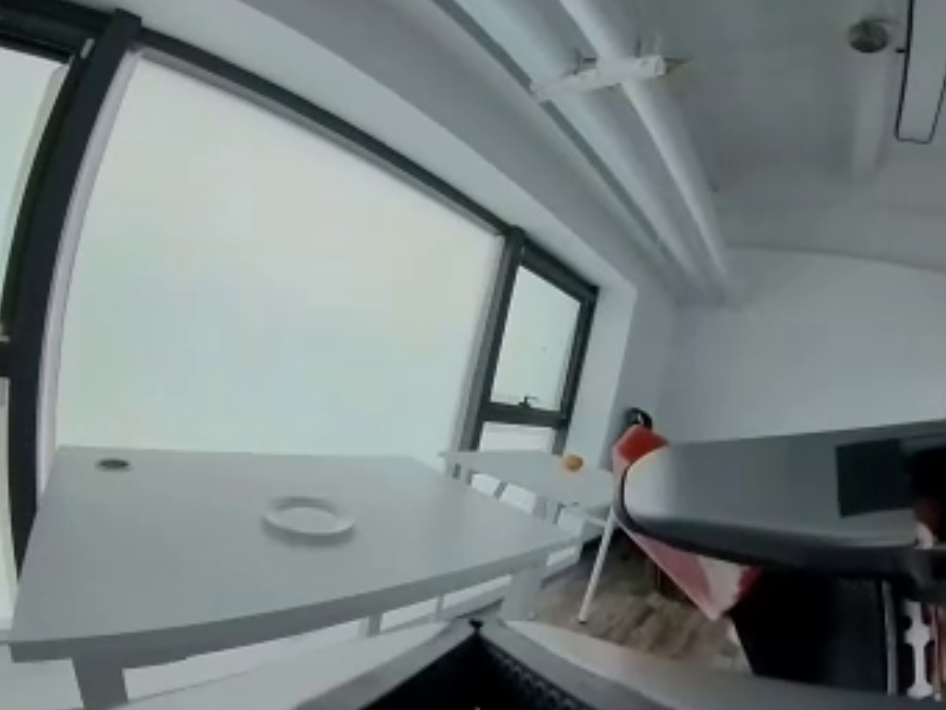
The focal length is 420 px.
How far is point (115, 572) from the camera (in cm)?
36.0
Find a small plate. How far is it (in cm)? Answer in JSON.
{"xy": [312, 520], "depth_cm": 64.4}
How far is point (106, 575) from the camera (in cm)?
35.1
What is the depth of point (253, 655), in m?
1.121
